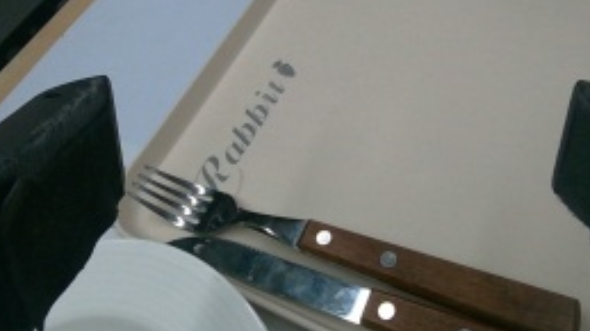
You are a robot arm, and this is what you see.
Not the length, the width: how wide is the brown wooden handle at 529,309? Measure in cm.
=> approximately 1.4cm
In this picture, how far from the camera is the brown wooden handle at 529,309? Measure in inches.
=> approximately 6.0in
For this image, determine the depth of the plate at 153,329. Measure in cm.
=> approximately 18.5cm
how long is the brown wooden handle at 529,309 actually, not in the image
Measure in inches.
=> approximately 3.8in
